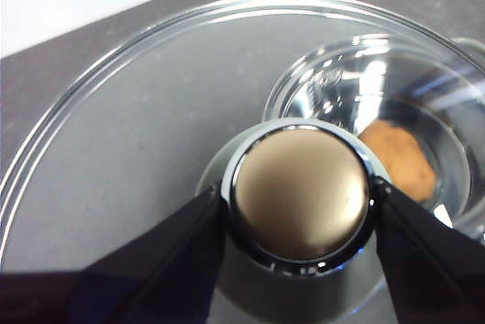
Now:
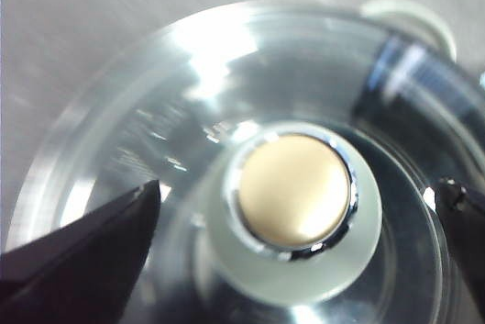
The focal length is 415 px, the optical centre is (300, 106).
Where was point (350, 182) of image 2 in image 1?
moved
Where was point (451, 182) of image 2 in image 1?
on the gripper
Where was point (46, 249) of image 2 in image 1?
on the gripper
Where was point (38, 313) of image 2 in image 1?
on the gripper
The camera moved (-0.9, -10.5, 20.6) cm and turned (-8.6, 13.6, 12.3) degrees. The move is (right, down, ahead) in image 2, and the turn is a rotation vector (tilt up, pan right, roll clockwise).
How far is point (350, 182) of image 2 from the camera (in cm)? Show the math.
Match in image 1: it moved, so can't triangulate
Depth by eye ≈ 14.5 cm
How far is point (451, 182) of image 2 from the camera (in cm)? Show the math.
Match in image 1: it moves with the camera, so can't triangulate
Depth by eye ≈ 12.7 cm
